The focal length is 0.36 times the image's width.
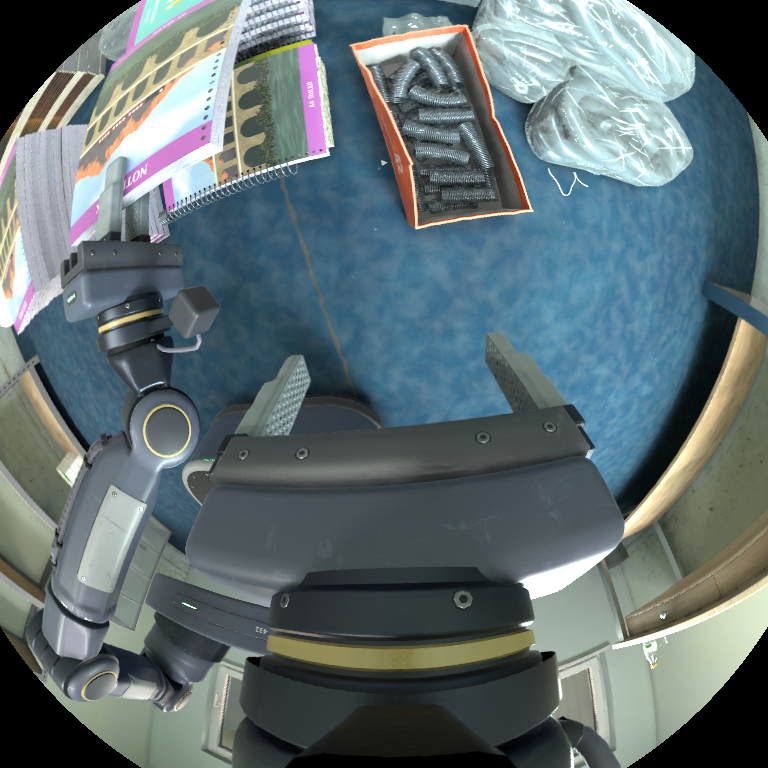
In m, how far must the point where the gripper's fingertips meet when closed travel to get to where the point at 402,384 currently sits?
0.456

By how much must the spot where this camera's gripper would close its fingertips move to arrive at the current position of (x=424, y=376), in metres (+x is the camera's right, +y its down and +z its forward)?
(0.084, 0.000, 0.441)

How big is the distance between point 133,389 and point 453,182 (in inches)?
18.76

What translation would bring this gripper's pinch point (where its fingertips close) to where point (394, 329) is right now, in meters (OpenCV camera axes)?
(0.015, -0.093, 0.380)

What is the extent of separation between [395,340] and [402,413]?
0.195m

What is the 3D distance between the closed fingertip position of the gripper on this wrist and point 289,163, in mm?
343

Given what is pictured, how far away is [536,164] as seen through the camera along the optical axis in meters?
0.336

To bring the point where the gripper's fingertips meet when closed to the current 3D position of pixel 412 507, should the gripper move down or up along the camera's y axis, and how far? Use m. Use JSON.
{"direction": "down", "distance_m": 0.043}

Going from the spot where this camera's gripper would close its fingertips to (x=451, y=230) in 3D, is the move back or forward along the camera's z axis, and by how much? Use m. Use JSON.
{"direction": "forward", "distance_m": 0.266}

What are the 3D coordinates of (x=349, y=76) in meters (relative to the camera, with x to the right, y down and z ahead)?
(-0.060, -0.539, 0.256)

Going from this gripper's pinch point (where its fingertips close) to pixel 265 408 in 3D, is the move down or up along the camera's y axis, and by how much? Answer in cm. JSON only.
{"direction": "down", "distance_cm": 2.8}

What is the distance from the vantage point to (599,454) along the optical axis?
778 millimetres

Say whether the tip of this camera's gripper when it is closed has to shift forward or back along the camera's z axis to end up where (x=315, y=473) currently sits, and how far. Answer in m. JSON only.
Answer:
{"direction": "back", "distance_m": 0.096}

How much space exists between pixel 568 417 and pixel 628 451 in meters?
1.218

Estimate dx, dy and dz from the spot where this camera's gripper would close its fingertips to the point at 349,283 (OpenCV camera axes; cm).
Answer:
(-7.2, -17.3, 32.8)

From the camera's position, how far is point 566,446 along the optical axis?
60mm

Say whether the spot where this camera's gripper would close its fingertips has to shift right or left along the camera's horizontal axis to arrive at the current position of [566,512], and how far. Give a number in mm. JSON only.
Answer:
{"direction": "right", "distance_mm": 33}

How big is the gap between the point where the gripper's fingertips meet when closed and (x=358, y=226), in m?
0.379

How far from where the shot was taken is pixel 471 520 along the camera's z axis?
0.050m

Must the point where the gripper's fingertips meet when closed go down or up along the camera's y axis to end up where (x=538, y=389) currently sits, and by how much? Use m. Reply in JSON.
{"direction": "down", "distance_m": 0.019}
